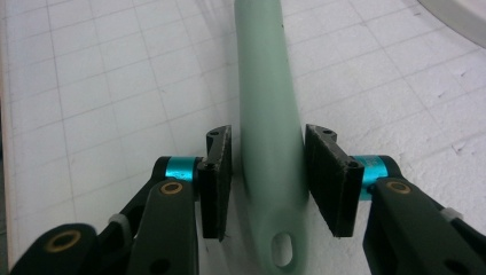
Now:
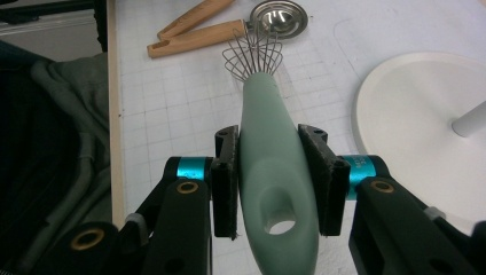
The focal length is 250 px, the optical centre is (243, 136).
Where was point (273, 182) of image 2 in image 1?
moved
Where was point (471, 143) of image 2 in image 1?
out of view
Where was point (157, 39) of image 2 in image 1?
out of view
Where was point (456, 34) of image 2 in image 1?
out of view
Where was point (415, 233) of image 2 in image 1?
on the gripper
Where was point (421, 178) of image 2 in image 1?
out of view
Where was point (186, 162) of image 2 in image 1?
on the gripper
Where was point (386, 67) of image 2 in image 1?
out of view
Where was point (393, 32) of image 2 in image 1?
out of view
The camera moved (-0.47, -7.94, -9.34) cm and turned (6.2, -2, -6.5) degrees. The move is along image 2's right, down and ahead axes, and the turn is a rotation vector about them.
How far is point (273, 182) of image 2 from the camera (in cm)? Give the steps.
In image 1: it moved, so can't triangulate
Depth by eye ≈ 7.8 cm
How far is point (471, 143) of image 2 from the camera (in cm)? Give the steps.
In image 1: out of view, so can't triangulate
Depth by eye ≈ 23.9 cm
